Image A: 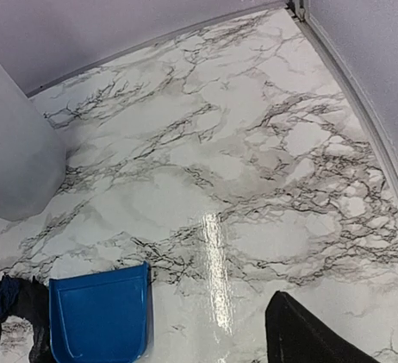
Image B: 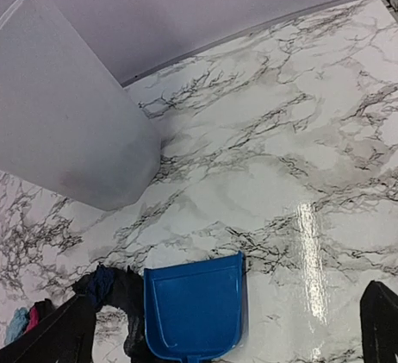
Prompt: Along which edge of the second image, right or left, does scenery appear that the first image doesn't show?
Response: left

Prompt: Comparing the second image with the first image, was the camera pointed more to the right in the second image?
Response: no

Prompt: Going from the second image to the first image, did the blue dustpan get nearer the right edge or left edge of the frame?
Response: left edge

